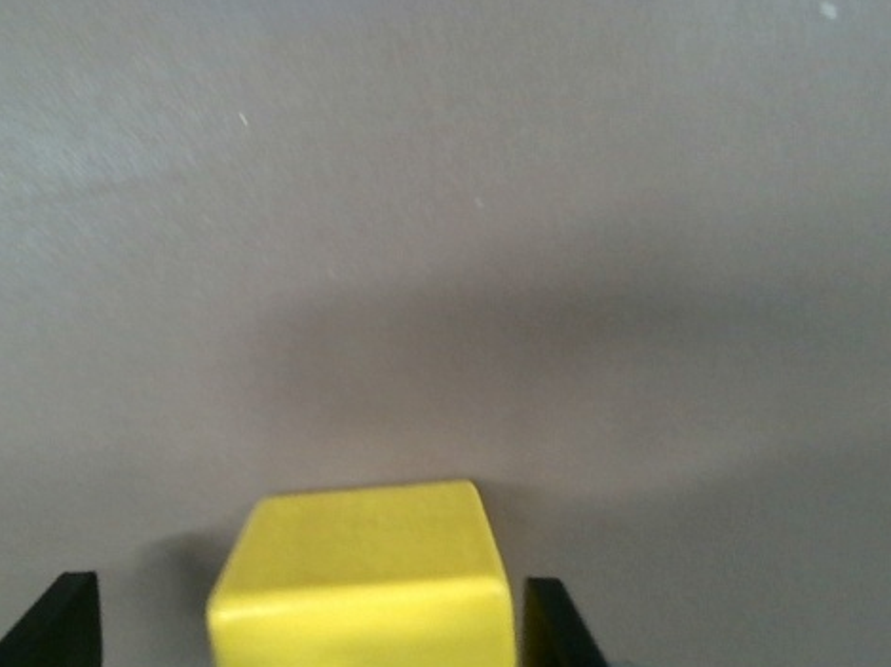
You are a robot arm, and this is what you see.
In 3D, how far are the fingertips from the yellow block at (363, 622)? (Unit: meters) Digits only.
0.052

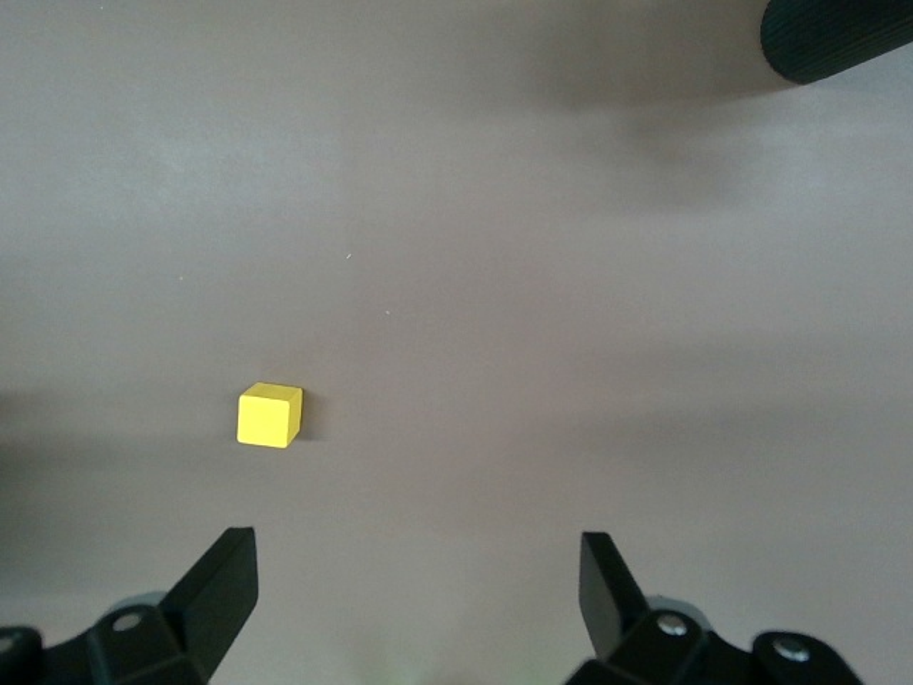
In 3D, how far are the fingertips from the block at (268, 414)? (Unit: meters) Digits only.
0.411

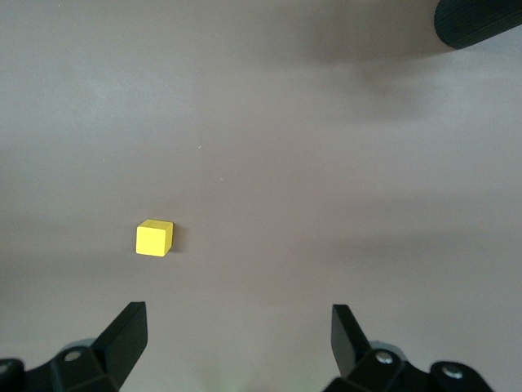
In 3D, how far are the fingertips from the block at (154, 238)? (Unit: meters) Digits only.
0.412

